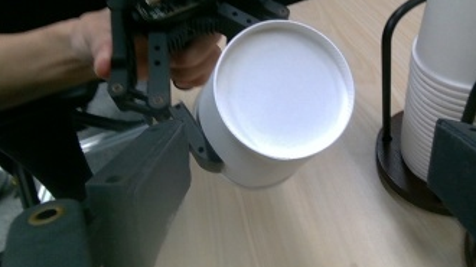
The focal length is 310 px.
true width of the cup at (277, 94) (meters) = 0.070
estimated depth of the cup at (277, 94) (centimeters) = 11.5
